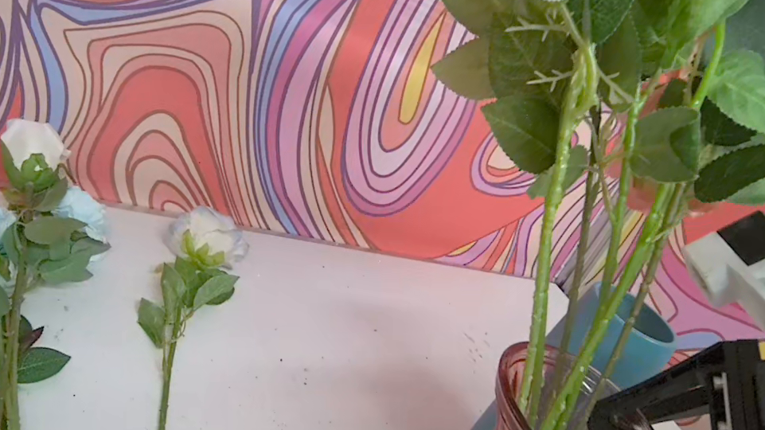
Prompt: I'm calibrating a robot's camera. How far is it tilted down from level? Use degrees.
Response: 23 degrees.

